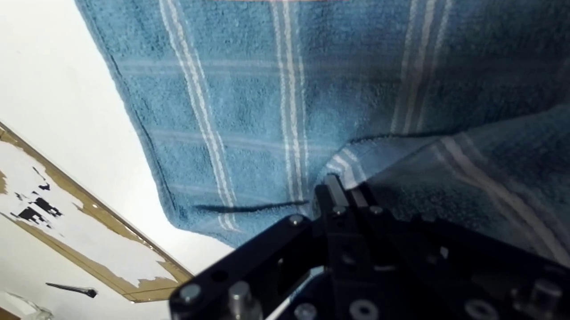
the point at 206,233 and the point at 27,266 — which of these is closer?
the point at 206,233

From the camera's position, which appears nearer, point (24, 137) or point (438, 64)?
point (438, 64)

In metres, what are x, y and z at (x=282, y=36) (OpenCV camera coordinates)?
(0.001, -0.056, 0.139)

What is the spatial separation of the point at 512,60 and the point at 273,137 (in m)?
0.115

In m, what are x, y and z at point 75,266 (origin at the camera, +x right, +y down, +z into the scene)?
(-0.307, 0.161, 0.457)

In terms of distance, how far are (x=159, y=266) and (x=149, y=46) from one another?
27.8cm

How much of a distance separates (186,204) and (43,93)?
0.430ft

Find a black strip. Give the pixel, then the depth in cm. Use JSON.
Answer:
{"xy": [71, 290], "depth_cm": 55.2}

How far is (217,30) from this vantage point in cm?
14.7

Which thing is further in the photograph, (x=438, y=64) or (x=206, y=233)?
(x=206, y=233)

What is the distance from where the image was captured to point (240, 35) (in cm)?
14.5

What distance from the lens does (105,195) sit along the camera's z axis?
0.964 feet

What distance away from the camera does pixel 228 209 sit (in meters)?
0.239

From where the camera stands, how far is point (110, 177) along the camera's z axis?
27.0 cm

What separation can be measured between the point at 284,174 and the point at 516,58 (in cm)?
12.6

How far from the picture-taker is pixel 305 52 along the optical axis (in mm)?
140

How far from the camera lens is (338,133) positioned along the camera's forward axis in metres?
0.161

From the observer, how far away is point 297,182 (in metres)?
0.194
